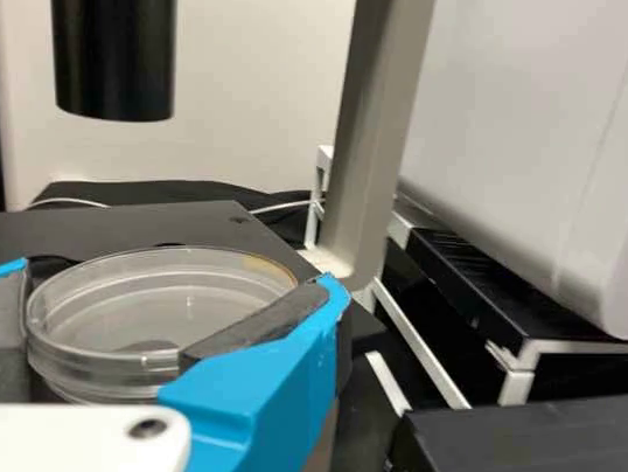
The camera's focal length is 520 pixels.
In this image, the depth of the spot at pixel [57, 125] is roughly 101.3cm.
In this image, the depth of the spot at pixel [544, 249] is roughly 31.3cm.
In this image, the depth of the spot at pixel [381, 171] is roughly 28.3cm.
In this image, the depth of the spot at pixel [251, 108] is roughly 107.9cm.
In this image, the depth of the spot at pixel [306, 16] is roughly 103.3cm.
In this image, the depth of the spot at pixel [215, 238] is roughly 29.8cm.
